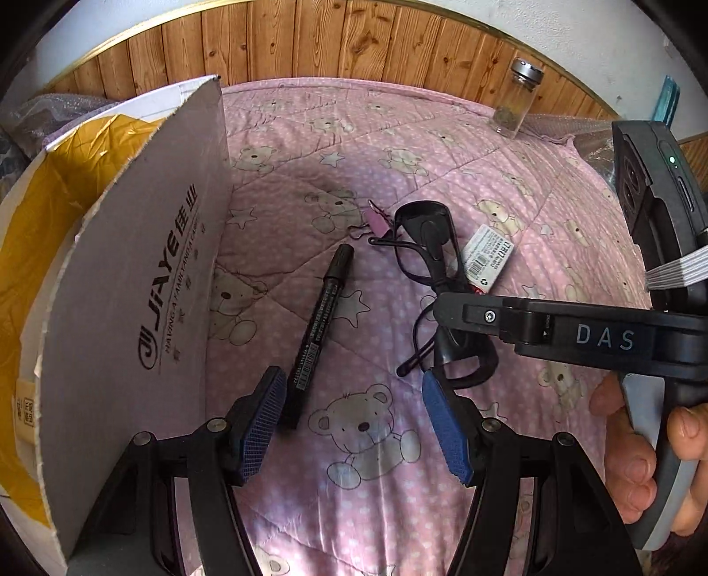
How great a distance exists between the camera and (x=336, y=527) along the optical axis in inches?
4.54

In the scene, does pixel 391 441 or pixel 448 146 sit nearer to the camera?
pixel 391 441

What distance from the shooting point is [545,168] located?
383 millimetres

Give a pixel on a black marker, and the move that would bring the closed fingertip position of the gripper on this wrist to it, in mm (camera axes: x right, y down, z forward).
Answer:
[320, 319], offset (-21, -23, 39)

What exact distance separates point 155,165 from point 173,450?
111 millimetres

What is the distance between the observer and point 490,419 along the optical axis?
0.253 ft

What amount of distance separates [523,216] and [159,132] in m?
0.35

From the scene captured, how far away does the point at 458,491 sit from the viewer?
13.1 cm

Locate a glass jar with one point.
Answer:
[515,102]

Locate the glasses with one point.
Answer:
(424, 247)

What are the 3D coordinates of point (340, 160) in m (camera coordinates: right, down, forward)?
(-0.015, -0.156, 0.275)

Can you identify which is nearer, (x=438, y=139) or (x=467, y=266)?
(x=467, y=266)

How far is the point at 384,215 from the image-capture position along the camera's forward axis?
0.23m

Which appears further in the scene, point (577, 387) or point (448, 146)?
point (448, 146)

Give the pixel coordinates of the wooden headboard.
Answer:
(354, 40)

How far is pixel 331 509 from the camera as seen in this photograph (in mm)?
121

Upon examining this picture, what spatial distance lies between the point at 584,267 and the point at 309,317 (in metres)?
0.33

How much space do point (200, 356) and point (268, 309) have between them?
2.26 inches

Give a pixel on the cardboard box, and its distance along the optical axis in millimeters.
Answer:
(146, 283), 86 millimeters

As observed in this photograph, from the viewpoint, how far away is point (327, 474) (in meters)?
0.13

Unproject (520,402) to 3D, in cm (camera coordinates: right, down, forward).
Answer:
(12.4, 7.6, 16.5)

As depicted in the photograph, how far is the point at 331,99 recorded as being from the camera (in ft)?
1.25
